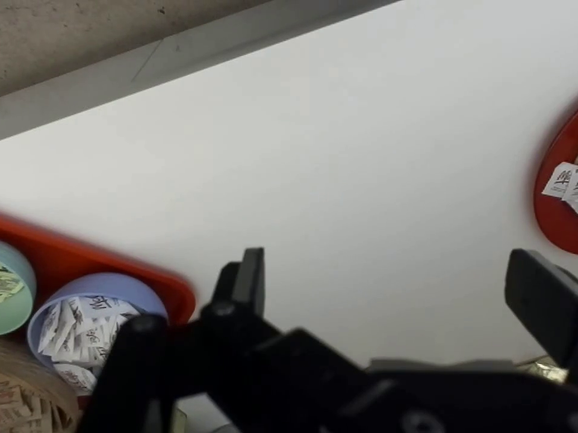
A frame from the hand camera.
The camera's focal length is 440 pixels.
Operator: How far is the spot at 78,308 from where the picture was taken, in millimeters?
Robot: 466mm
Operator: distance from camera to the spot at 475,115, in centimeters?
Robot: 47.5cm
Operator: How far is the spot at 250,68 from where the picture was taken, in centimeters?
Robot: 43.0cm
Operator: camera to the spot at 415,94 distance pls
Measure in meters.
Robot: 0.457m
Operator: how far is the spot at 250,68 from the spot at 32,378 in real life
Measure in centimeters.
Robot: 40.0cm
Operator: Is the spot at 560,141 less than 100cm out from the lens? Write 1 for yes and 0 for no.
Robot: 1
